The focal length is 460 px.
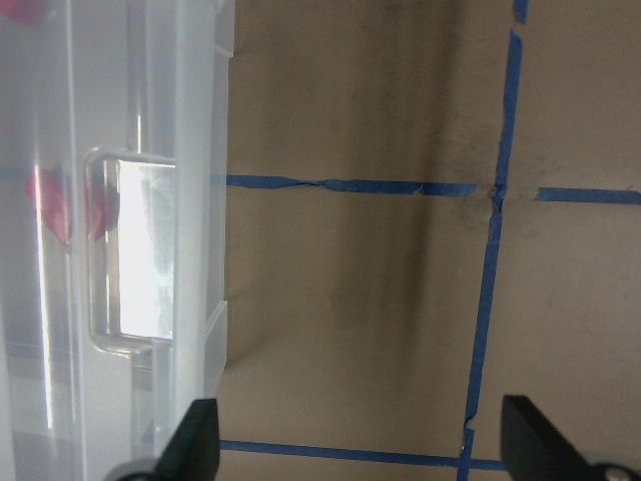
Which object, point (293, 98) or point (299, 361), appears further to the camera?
point (299, 361)

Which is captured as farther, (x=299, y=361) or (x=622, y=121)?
(x=299, y=361)

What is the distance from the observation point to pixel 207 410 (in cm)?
13.6

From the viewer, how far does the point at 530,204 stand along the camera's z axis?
0.355 metres

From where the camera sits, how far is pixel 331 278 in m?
0.379

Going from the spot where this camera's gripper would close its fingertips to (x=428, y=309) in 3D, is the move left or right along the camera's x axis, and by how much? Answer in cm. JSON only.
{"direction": "right", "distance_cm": 7.2}

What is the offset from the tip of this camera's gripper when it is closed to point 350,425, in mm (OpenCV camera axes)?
(10, 106, 248)

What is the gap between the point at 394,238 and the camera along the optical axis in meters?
0.368

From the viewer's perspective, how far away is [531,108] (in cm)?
33.9

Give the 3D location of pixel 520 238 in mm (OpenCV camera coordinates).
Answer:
(151, 1, 361)

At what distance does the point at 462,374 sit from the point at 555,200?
15.9 centimetres

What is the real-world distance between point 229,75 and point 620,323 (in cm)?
36.4

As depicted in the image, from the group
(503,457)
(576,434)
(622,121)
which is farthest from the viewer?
(576,434)

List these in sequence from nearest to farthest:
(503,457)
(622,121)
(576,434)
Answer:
1. (503,457)
2. (622,121)
3. (576,434)

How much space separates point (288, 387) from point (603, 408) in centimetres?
26.6

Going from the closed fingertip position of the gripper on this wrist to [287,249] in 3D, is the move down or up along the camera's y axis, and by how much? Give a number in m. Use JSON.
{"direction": "up", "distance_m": 0.051}

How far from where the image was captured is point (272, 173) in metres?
0.364

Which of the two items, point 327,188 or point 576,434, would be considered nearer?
point 327,188

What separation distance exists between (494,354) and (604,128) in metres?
0.193

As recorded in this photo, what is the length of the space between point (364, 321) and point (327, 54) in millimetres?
212

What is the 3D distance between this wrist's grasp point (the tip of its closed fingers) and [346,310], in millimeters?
225

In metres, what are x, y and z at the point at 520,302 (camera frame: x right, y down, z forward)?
(0.156, 0.052, 0.372)

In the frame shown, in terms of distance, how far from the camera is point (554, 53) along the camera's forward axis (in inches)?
12.99

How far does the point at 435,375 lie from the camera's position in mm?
391

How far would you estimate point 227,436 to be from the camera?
1.374ft

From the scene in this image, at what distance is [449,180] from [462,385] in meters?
0.174

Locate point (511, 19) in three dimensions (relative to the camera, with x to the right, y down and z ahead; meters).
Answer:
(0.131, -0.154, 0.327)
